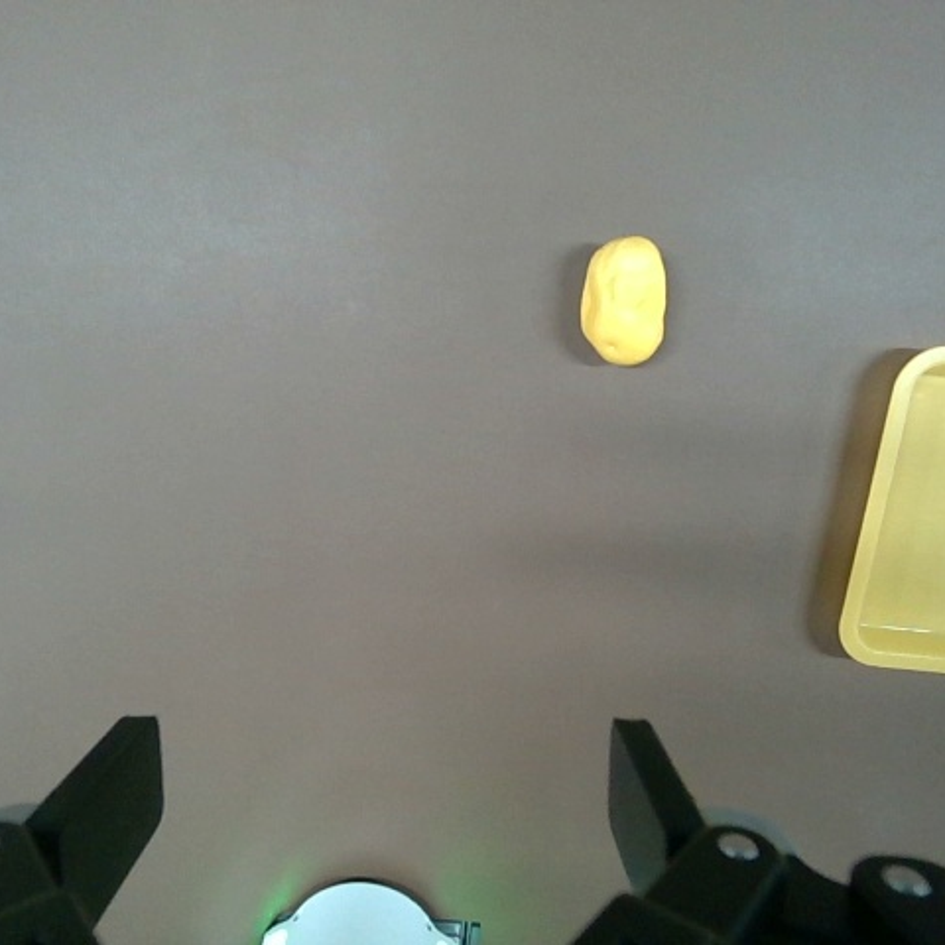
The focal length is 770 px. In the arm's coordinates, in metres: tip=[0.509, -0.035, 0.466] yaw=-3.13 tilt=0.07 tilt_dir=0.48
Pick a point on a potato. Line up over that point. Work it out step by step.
Potato: at (627, 300)
Spot straight below the gripper: (458, 493)
Offset right in the picture ≈ 0.119 m
Offset up in the picture ≈ 0.138 m
Picture right, in the arm's axes = (cos(yaw), sin(yaw)) = (cos(-3.13), sin(-3.13)) = (-1.000, -0.012)
Picture up, in the arm's axes = (-sin(yaw), cos(yaw)) = (0.012, -1.000)
Move = offset right × picture right + offset up × picture up = 0.119 × (-1.000, -0.012) + 0.138 × (0.012, -1.000) = (-0.117, -0.139) m
Goal = tip + move = (0.509, -0.035) + (-0.117, -0.139) = (0.392, -0.174) m
Distance to move = √((-0.117)² + (-0.139)²) = 0.182 m
Already lined up (within 0.02 m)? 0.182 ≥ 0.02, so no
